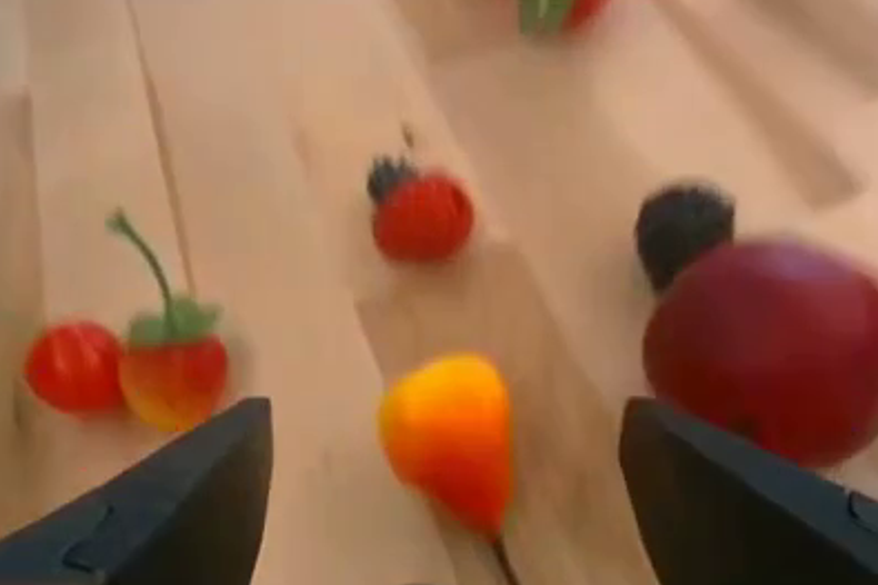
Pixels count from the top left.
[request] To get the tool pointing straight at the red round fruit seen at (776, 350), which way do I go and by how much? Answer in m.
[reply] Right: 0.058 metres / up: 0.004 metres
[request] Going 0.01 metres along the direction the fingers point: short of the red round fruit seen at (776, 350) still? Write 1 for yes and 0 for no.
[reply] 1
